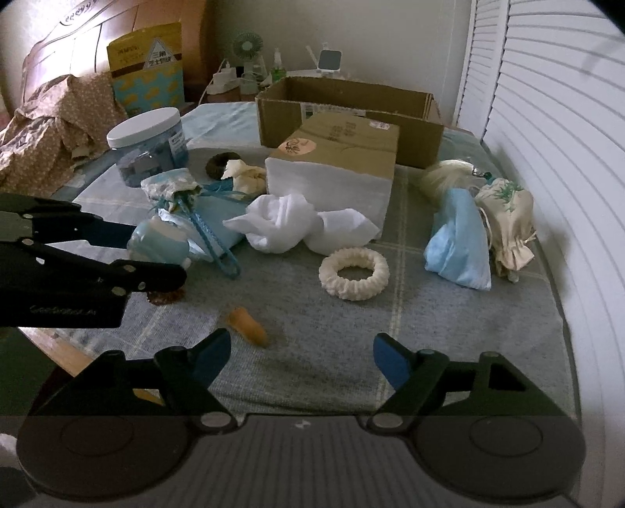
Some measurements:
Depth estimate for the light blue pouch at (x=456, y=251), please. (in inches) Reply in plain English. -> The light blue pouch at (x=456, y=251) has a depth from the camera of 7.1 inches.
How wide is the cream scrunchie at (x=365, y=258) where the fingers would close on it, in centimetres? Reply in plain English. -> A gripper closing on the cream scrunchie at (x=365, y=258) needs an opening of about 4.8 centimetres.
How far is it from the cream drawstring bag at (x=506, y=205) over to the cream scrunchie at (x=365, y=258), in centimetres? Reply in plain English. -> Measured in 3D, the distance from the cream drawstring bag at (x=506, y=205) to the cream scrunchie at (x=365, y=258) is 13.3 centimetres.
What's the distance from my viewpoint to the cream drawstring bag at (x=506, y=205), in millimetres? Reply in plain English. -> The range from the camera to the cream drawstring bag at (x=506, y=205) is 194 millimetres.
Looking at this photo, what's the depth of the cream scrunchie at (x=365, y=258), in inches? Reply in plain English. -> In this image, the depth of the cream scrunchie at (x=365, y=258) is roughly 7.9 inches.
